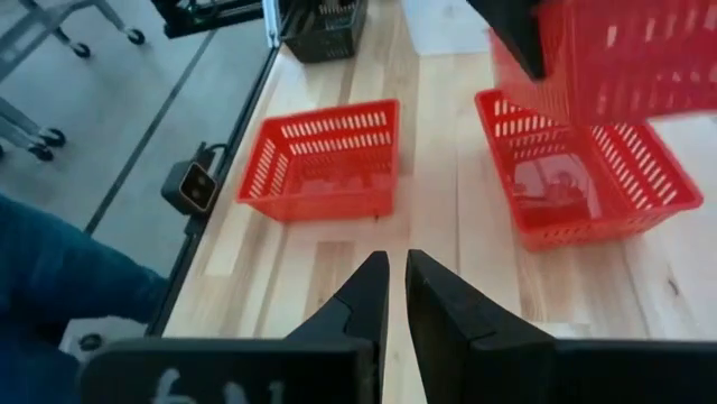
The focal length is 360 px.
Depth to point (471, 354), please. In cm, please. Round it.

6 centimeters from the camera.

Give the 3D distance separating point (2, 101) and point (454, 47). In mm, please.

Estimated: 3189 millimeters.

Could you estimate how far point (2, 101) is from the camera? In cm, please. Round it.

Depth: 240 centimeters.

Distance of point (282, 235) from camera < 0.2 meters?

no

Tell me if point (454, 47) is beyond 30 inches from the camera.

no

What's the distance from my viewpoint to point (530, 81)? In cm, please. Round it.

Its depth is about 21 centimeters.

